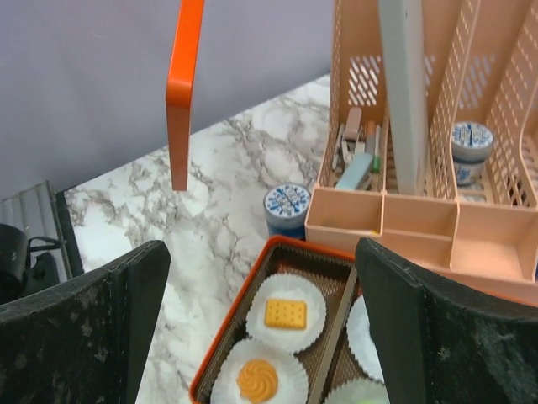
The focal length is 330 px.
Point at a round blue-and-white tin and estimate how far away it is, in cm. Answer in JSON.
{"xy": [473, 139], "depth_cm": 45.3}
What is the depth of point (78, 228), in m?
0.535
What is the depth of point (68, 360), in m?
0.078
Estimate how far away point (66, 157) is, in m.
0.615
